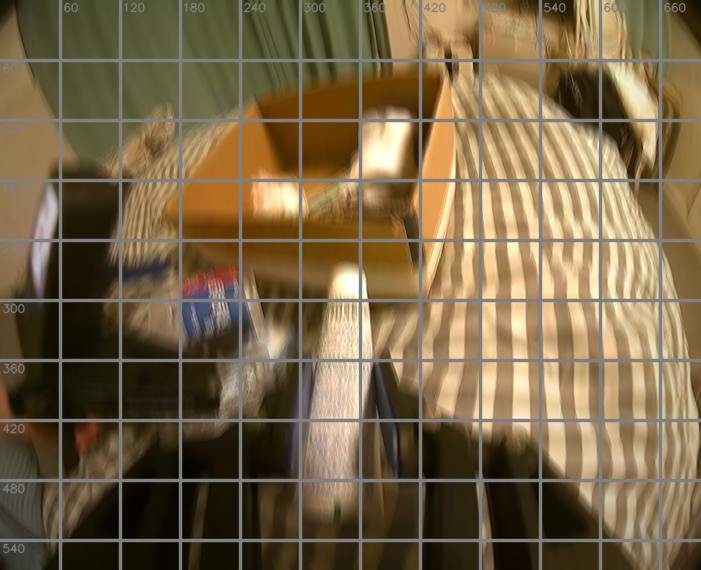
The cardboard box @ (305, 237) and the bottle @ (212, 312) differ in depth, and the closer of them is the cardboard box.
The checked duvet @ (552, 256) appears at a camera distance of 16.1 cm.
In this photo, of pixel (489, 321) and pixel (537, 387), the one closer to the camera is pixel (537, 387).
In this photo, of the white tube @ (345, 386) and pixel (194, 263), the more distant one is pixel (194, 263).
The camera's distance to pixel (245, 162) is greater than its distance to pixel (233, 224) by 11.5 cm.
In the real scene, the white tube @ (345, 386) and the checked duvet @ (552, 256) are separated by 16.3 cm, point to point.
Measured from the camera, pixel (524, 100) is 21.0 cm away.
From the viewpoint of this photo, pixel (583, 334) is 11.5 cm away.
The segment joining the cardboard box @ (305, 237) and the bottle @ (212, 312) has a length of 8.7 cm.
